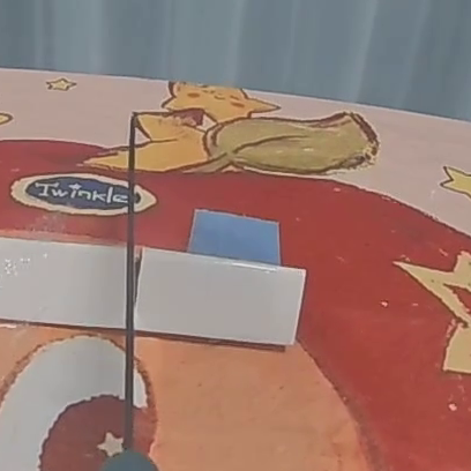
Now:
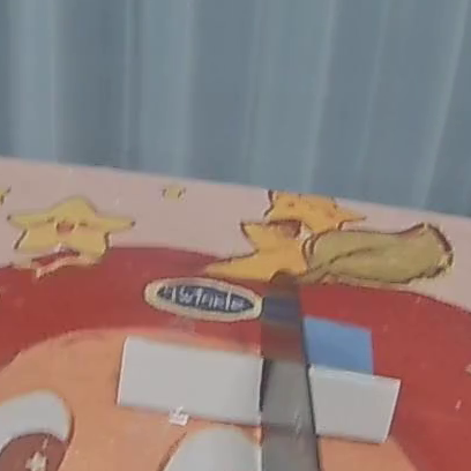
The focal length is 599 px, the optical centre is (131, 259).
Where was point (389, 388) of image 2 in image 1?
[296, 278]
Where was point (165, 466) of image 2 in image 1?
[9, 388]
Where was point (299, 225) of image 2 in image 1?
[201, 115]
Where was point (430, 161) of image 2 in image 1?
[357, 68]
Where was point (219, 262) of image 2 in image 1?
[104, 155]
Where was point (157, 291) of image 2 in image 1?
[27, 187]
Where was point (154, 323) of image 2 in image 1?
[17, 223]
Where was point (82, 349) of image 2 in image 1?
out of view
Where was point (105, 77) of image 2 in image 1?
out of view
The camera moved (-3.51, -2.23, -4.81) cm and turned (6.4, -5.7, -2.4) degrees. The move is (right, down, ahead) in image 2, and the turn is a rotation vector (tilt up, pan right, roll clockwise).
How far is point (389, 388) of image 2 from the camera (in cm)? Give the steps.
Same point in image 1: (296, 278)
Lens distortion: too large to triangulate
Estimated depth ~ 23.1 cm
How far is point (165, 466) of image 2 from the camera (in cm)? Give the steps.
Same point in image 1: (9, 388)
Lens distortion: too large to triangulate
Estimated depth ~ 22.8 cm
